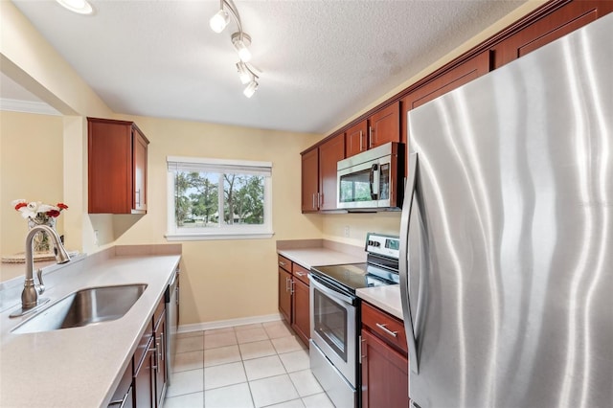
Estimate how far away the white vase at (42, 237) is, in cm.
205.3
